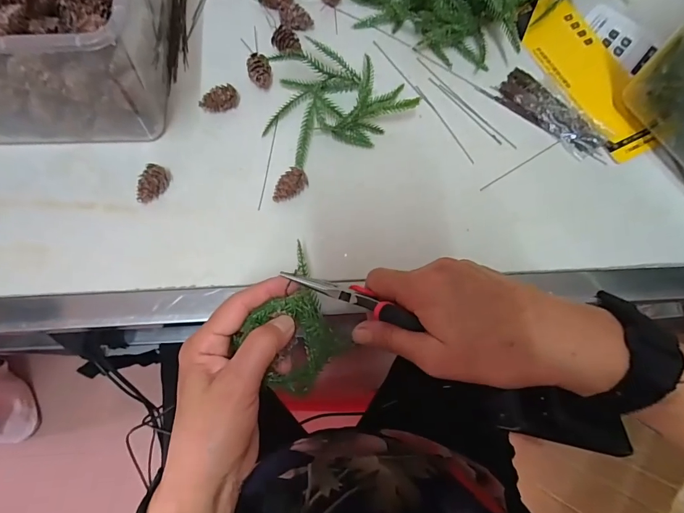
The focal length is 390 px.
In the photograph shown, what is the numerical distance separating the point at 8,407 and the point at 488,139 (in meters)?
1.131

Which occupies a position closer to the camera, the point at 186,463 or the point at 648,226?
the point at 186,463

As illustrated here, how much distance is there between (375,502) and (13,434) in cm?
101.8

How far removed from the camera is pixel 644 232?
1.322ft

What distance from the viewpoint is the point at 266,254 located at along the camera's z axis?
0.347 meters

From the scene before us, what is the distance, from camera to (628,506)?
2.073 ft

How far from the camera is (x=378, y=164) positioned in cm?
37.4

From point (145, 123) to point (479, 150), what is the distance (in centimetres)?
31.6

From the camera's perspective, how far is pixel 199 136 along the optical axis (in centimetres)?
36.7

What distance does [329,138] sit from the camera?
37.9 cm

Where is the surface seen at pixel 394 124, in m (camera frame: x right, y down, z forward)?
(0.051, -0.131, 0.391)

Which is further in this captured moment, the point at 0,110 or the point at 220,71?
the point at 220,71

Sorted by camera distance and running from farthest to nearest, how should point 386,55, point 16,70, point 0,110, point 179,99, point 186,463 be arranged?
point 386,55
point 179,99
point 0,110
point 16,70
point 186,463

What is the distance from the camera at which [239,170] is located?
364 millimetres

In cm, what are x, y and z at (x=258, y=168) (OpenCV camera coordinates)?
(-8.1, -8.4, 36.5)

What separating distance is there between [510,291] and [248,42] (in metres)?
0.347

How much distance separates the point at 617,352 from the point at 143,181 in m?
0.353

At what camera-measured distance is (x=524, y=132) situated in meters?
0.400

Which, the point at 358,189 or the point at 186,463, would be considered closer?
the point at 186,463

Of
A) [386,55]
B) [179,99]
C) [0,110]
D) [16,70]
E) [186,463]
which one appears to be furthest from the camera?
[386,55]

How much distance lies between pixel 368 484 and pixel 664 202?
1.232 feet

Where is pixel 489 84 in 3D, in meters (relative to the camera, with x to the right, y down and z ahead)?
(0.150, -0.178, 0.415)

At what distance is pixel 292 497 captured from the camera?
0.270 metres
